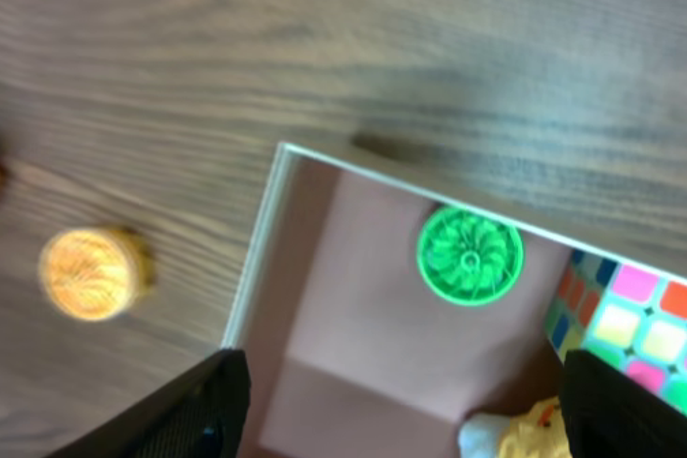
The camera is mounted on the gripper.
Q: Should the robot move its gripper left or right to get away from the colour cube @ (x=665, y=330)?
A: left
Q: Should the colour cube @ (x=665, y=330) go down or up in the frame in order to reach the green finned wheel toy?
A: up
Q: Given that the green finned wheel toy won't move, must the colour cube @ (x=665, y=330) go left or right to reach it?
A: left
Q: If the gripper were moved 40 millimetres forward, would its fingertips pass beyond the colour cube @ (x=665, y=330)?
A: no
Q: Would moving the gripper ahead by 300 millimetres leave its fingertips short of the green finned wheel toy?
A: no
